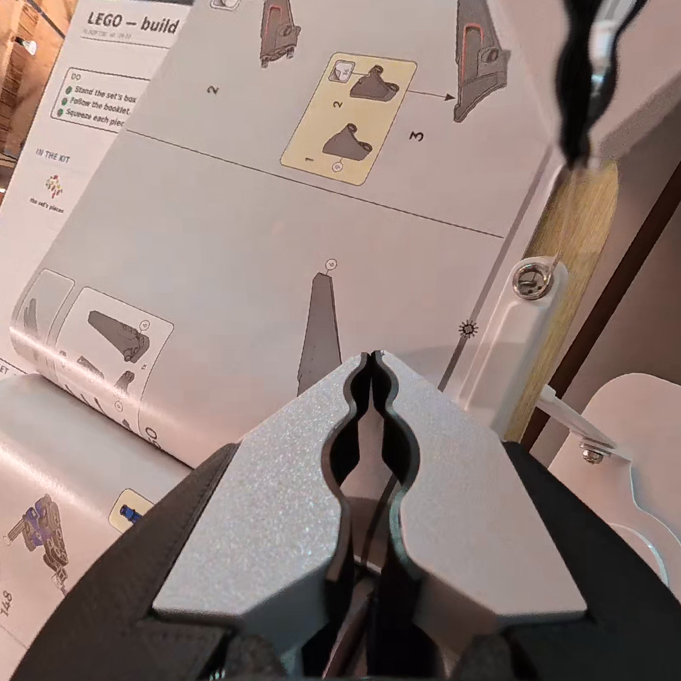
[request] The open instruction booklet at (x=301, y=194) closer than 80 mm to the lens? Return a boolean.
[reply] False
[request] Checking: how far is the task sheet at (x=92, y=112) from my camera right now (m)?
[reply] 0.267
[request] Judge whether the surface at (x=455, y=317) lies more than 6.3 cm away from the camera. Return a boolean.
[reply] True
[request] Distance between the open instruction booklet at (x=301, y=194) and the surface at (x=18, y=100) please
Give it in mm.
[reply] 6956
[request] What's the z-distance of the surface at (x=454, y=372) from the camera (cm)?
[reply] 13.7
